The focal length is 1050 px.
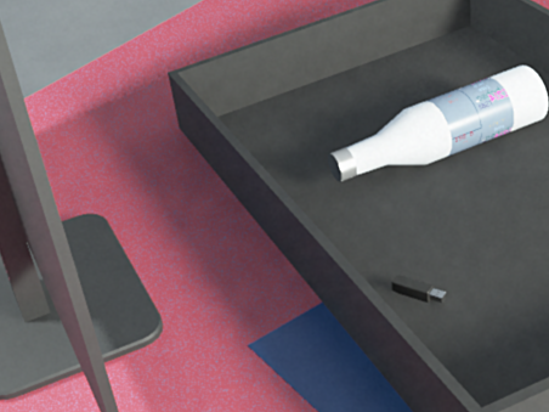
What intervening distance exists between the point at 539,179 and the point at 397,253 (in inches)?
6.85

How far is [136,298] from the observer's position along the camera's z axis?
97.3 centimetres

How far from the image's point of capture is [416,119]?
3.487 ft

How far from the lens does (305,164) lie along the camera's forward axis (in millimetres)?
1125

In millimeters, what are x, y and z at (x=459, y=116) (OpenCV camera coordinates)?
(185, -90, 1069)

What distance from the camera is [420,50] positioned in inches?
50.81

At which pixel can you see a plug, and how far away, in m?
(417, 289), 0.927 m

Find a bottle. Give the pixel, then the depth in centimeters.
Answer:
(448,124), 106.5 centimeters

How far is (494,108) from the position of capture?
1080 millimetres

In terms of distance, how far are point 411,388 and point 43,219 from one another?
0.339m

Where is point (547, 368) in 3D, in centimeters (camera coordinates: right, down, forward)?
(21.5, 12.9, 85.3)

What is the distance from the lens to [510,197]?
103.6 centimetres

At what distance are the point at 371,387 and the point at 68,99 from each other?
0.632 metres

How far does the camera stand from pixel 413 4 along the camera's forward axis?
50.00 inches

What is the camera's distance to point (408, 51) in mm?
1292
